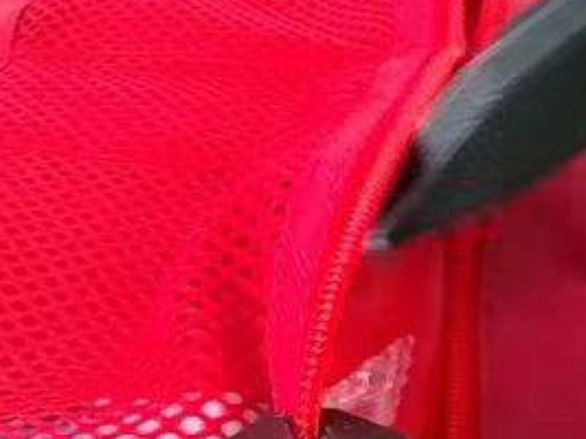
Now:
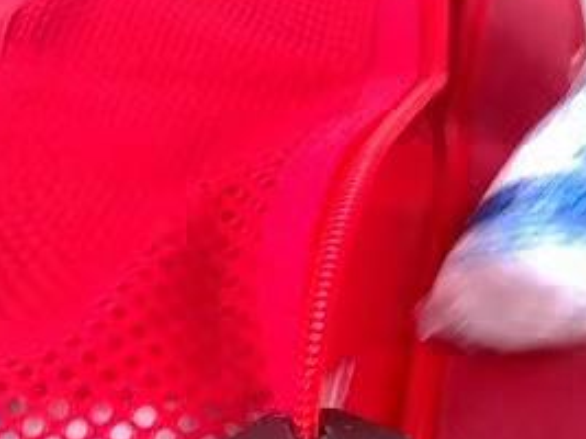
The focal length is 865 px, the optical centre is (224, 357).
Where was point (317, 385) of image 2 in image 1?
on the gripper
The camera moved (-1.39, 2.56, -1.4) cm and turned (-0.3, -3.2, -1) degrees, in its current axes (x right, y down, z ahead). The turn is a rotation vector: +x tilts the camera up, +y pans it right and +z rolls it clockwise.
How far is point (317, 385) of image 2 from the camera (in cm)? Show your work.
Match in image 1: it moves with the camera, so can't triangulate
Depth ≈ 9.9 cm
